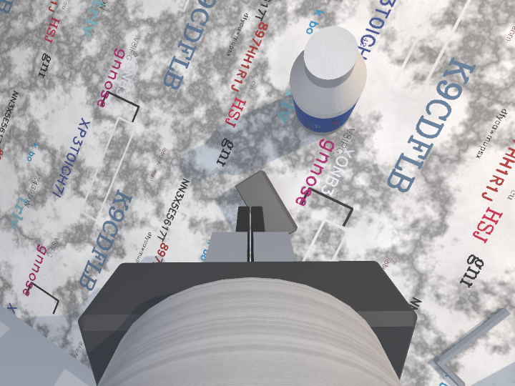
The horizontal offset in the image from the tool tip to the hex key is seven inches right.
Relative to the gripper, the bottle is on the right.
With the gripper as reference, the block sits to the right.
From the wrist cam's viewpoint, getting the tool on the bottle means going up.
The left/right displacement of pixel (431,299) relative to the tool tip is six inches right.
